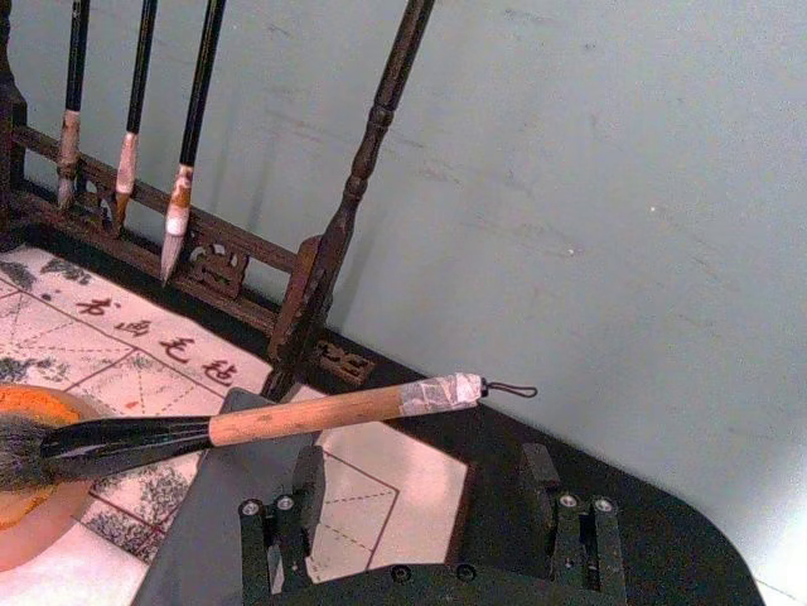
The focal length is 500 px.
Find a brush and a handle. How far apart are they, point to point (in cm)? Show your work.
Brush: at (178, 213), depth ~ 30.4 cm
Handle: at (455, 392), depth ~ 20.0 cm
Gap across the image ~ 18.3 cm
Depth gap = 30.4 - 20.0 = 10.4 cm
Straight-line distance = sqrt(gap across the image**2 + depth gap**2) = sqrt(18.3**2 + 10.4**2) = 21.0 cm
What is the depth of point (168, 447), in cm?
20.7
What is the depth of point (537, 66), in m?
0.346
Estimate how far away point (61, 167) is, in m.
0.313
